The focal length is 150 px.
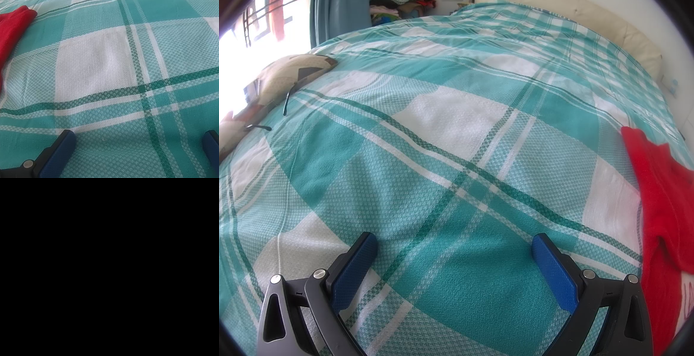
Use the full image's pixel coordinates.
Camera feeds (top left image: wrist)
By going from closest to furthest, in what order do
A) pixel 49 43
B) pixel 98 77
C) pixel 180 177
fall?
pixel 180 177 → pixel 98 77 → pixel 49 43

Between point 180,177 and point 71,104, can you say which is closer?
point 180,177

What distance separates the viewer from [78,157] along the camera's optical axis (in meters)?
0.090

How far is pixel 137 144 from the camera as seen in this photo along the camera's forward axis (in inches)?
3.50

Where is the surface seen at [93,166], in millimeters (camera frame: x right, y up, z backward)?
(-11, -47, -84)

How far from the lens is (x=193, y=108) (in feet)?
0.307

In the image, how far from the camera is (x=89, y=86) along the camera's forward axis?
0.119 meters

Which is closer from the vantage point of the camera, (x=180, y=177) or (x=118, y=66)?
(x=180, y=177)

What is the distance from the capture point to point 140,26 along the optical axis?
0.485 feet

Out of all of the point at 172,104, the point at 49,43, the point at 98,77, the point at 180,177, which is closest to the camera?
the point at 180,177

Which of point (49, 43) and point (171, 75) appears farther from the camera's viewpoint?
point (49, 43)

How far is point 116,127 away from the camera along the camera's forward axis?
0.095 meters

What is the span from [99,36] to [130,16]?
0.154 feet

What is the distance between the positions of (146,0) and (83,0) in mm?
102

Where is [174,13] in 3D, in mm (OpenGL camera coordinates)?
(76, 93, -152)

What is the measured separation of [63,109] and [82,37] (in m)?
0.084

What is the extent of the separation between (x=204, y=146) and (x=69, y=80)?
4.55 inches

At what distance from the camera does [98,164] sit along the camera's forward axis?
8.5 cm

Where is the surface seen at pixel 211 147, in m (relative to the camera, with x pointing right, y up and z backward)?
(0.062, -0.037, -0.071)

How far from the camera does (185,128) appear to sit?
8.9cm

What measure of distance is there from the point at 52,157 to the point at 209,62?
14.3cm

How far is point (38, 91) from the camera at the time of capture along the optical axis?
0.406ft

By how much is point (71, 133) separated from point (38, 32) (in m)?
0.153
